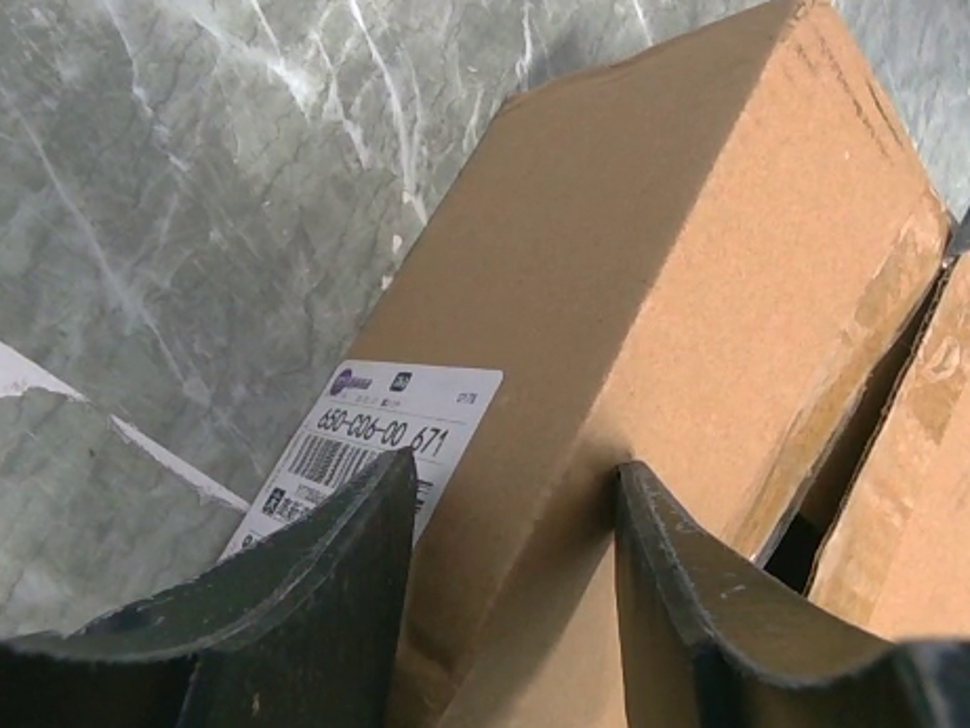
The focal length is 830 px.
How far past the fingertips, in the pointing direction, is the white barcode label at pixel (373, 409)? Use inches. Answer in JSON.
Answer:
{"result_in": 1.3}
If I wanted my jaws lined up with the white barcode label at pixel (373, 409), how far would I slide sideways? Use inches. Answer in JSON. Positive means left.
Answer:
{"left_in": 1.3}
